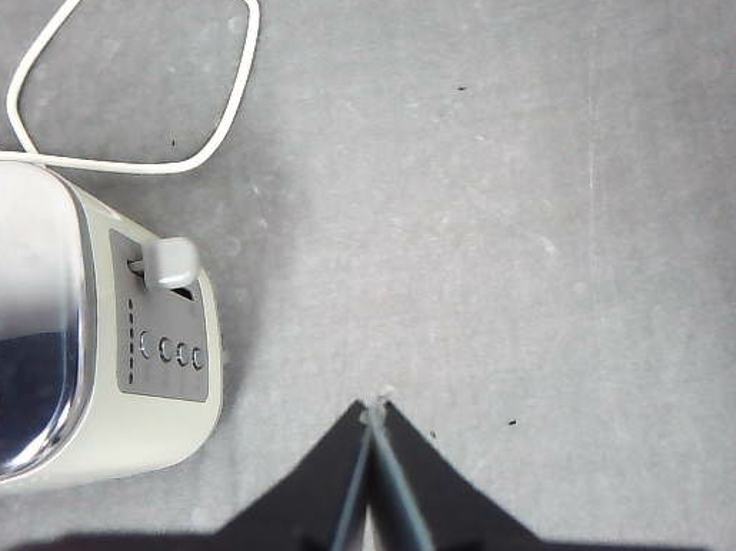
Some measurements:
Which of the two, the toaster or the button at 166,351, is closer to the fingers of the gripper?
The toaster.
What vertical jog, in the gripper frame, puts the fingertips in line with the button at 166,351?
Down: 91 mm.
